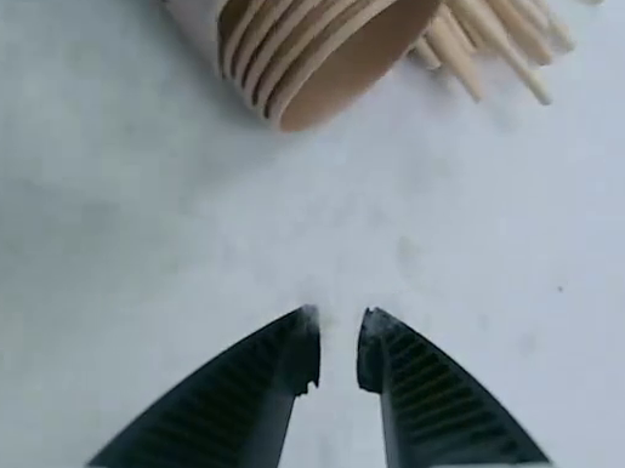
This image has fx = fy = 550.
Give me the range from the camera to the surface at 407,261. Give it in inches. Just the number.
9.0

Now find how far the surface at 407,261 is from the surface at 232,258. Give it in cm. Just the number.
7.2

